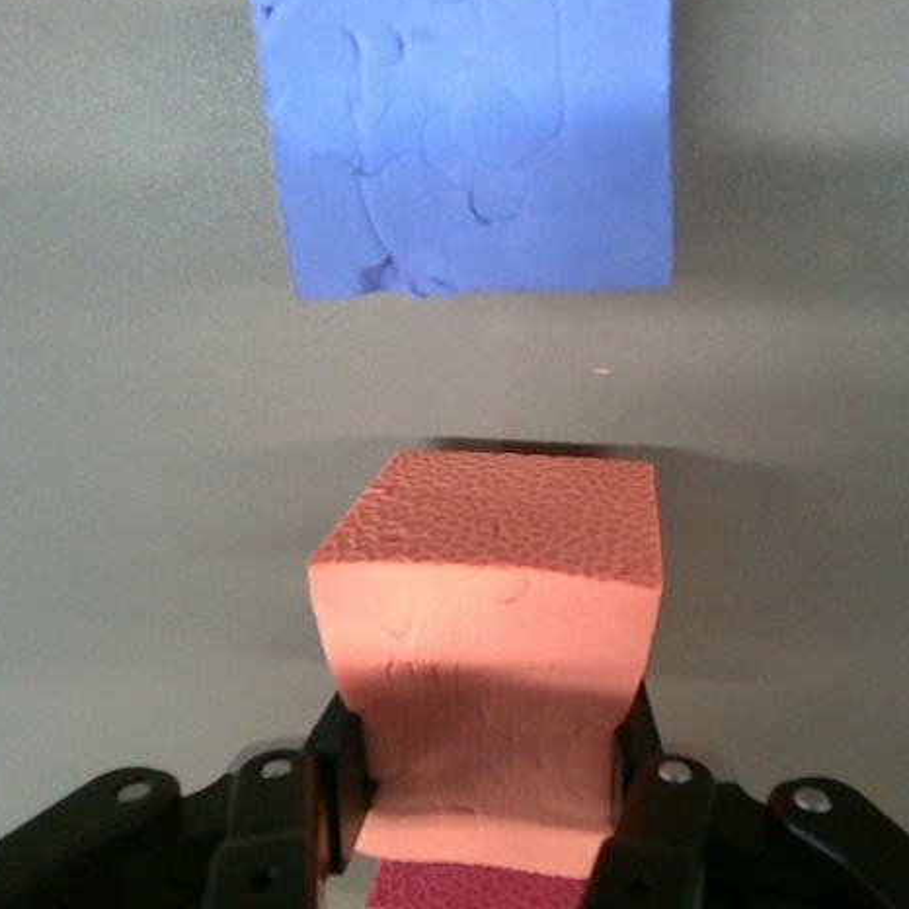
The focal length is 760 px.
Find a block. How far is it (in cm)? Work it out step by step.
Location: (469, 123)
Opposite edges: (271, 135), (667, 132)
Size in the image = sqrt((667 - 271)**2 + (135 - 132)**2) = 396 px
Physical size ~ 6.0 cm
Distance from the camera = focal length * physical size / size in the image = 760 * 6.0 / 396 = 11.5 cm
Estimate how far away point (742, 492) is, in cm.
19.2
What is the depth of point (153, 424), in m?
0.20
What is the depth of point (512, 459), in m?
0.17
